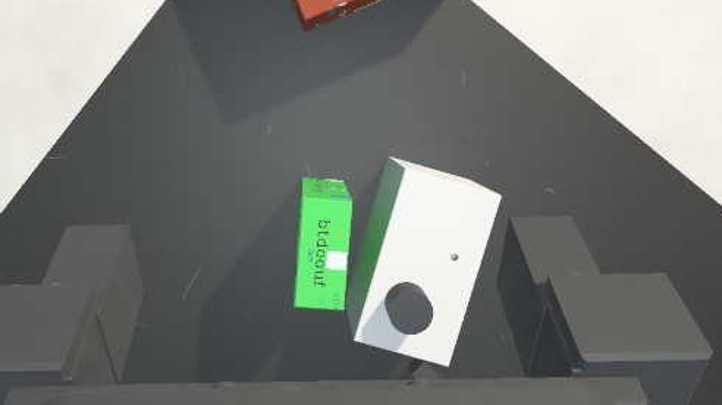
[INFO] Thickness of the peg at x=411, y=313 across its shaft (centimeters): 2.2
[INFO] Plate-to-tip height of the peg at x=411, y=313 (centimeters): 1.6
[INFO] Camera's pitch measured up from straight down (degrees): 11
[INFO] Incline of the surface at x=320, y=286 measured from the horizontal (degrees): 0
